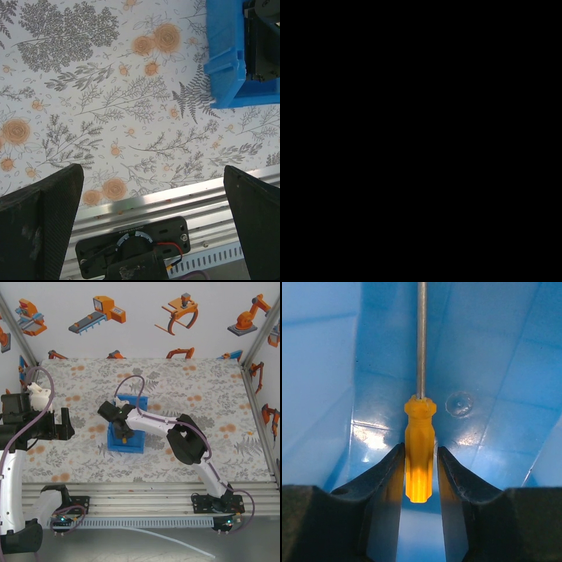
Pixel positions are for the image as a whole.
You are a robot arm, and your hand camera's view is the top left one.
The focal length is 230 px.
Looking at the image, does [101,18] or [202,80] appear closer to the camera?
[101,18]

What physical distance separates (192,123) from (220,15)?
168mm

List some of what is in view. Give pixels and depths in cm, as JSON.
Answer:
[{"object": "near-edge rail", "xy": [199, 198], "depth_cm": 41.8}, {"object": "bin", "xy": [226, 64], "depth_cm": 29.4}]

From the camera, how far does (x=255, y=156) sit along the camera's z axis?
416mm

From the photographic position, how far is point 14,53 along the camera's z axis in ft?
1.146

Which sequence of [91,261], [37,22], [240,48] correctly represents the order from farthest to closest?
[91,261] → [37,22] → [240,48]

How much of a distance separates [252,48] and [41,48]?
11.86 inches

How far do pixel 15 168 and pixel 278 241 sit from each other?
1.260 feet

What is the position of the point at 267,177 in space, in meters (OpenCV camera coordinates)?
(0.248, 0.073, 0.428)

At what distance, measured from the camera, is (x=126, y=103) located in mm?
378

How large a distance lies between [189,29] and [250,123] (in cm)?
19.6

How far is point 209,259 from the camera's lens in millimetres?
434

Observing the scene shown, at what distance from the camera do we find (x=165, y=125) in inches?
15.34

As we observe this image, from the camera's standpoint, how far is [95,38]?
0.359m

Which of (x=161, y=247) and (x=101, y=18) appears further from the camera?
(x=161, y=247)

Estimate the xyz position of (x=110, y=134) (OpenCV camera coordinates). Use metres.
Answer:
(-0.048, -0.009, 0.382)

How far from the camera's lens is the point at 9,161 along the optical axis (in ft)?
1.215

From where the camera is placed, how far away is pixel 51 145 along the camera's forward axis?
1.228ft
